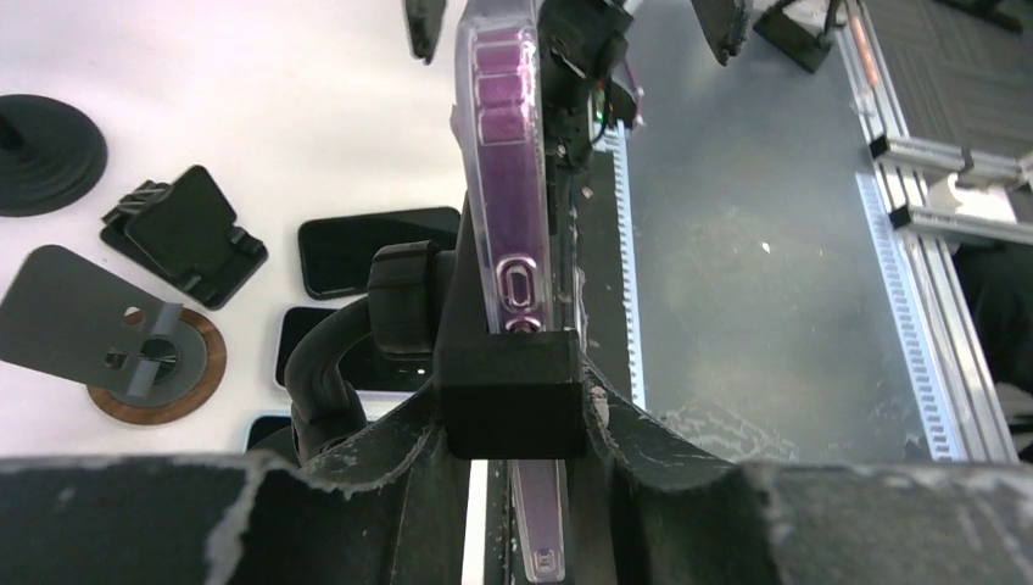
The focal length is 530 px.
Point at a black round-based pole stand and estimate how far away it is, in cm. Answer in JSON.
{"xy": [51, 139], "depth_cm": 43.5}
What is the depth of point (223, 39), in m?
0.529
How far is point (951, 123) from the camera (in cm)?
213.9
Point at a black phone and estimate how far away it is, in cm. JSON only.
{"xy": [367, 368], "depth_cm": 43.6}
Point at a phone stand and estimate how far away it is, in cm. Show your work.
Position in the image: (91, 332)
Edge pixels: (87, 386), (136, 287)
Apparent size = sqrt((136 - 87)^2 + (386 - 287)^2) = 110 px
Physical size: about 6.6 cm
Distance from the camera = focal length * physical size / apparent size = 530 * 6.6 / 110 = 31.8 cm
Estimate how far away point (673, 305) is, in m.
0.546
